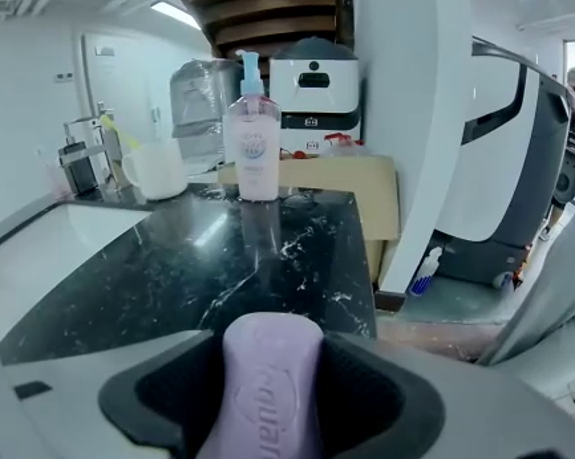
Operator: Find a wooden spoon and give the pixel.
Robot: I don't see the wooden spoon anywhere in the frame.
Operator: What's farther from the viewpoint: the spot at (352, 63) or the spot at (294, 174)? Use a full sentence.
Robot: Depth comparison of the spot at (352, 63) and the spot at (294, 174): the farther is the spot at (352, 63).
